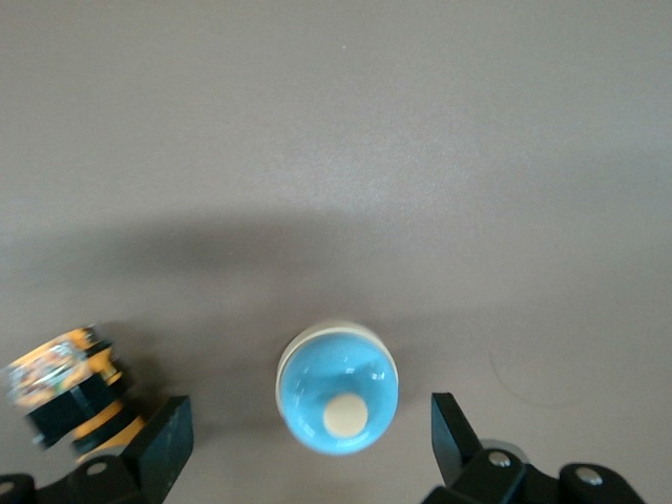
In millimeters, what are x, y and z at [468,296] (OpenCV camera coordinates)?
(72, 24, 224)

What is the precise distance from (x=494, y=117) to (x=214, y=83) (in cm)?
14.5

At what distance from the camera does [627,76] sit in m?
0.220

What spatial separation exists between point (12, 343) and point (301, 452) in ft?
0.524

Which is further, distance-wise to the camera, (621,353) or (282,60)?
(621,353)

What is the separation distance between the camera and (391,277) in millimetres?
219

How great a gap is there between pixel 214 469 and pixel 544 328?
0.200 metres

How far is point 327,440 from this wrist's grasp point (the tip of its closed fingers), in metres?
0.033

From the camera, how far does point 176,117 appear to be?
200 millimetres

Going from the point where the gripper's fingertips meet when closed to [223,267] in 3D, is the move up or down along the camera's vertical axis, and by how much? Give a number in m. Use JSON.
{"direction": "up", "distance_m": 0.053}

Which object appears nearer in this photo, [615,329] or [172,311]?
[172,311]

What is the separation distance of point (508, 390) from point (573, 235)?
0.312 feet

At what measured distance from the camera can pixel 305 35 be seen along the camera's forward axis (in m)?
0.202

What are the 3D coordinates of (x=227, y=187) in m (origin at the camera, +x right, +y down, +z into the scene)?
(-0.056, -0.034, 0.206)

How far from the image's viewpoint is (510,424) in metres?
0.234

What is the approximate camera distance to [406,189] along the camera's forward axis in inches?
8.46

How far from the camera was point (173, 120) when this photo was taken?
200 millimetres

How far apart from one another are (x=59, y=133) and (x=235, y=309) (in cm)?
12.1

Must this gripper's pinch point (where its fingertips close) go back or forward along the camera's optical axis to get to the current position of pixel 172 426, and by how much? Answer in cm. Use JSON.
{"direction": "back", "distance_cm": 3.2}

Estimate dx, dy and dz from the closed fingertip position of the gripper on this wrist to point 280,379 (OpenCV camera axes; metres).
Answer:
(-0.018, 0.003, 0.039)

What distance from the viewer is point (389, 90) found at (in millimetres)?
209

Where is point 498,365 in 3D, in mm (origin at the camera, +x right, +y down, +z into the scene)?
(91, 64, 230)

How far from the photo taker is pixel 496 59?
21.2 centimetres

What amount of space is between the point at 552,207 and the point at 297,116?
147mm
